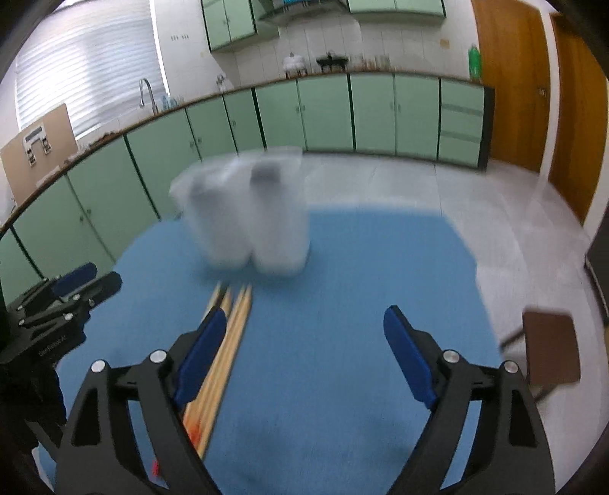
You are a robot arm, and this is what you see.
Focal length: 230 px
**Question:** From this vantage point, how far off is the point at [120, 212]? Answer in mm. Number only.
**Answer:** 1049

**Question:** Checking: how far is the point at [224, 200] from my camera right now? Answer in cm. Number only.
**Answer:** 23.2

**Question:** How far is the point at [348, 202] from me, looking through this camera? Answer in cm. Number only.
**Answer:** 134.3

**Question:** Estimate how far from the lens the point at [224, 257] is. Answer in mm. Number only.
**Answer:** 290

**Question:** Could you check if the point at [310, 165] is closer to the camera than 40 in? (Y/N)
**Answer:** N

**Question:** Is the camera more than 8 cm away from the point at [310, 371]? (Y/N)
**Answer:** Y

